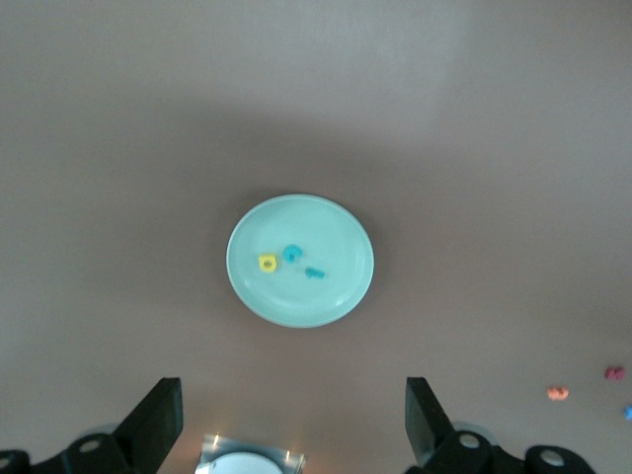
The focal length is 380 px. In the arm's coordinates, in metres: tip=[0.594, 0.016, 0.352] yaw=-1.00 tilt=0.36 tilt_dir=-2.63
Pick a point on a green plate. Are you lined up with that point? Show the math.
Green plate: pixel (321, 276)
Spot straight below the gripper: (316, 167)
Gap right in the picture ≈ 0.004 m
Gap up in the picture ≈ -0.156 m
Picture right, in the arm's axes = (cos(yaw), sin(yaw)) = (cos(-1.00), sin(-1.00)) = (0.540, -0.841)
Picture up, in the arm's axes = (-sin(yaw), cos(yaw)) = (0.841, 0.540)
Move = gap right × picture right + gap up × picture up = 0.004 × (0.540, -0.841) + (-0.156) × (0.841, 0.540) = (-0.129, -0.088) m
New position = tip + move = (0.594, 0.016) + (-0.129, -0.088) = (0.465, -0.072) m
Distance to move = √((-0.129)² + (-0.088)²) = 0.156 m
Lined up (within 0.02 m)? 0.156 ≥ 0.02, so no
